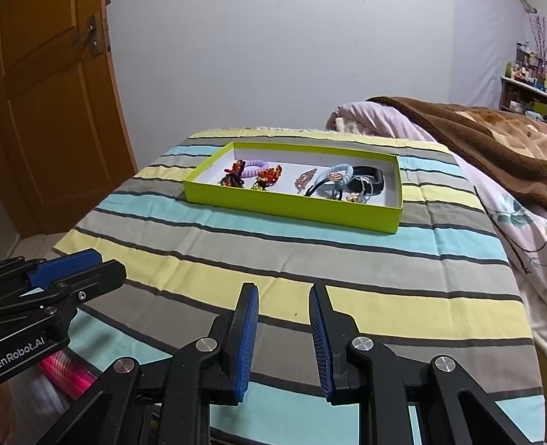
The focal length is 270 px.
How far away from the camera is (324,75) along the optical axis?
134.3 centimetres

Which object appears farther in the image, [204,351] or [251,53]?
[251,53]

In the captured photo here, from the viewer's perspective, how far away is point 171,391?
0.191ft

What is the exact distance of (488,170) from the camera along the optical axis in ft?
1.656

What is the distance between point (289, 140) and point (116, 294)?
42.2cm

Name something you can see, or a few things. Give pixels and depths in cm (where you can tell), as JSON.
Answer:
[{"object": "lime-green box", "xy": [284, 209], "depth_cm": 32.1}, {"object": "light blue hair tie", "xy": [337, 176]}, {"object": "purple hair tie", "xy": [255, 167]}, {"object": "black band", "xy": [374, 179]}, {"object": "wooden door", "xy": [48, 93]}, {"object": "pink clip", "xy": [305, 180], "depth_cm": 38.6}]

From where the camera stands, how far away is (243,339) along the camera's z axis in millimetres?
84

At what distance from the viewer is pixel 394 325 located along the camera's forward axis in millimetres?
197

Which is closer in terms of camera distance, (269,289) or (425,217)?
(269,289)

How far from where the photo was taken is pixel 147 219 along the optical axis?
348 millimetres

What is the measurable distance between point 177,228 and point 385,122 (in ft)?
2.045

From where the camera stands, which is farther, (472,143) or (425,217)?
(472,143)

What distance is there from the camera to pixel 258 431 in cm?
13.8

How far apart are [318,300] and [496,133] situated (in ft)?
2.879

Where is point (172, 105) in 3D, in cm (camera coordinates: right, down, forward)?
(-54.1, -62.1, 129.8)

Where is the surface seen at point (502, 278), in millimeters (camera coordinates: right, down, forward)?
(241, 59, 210)

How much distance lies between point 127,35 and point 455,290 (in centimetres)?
160.6

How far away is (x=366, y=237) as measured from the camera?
28.6 cm
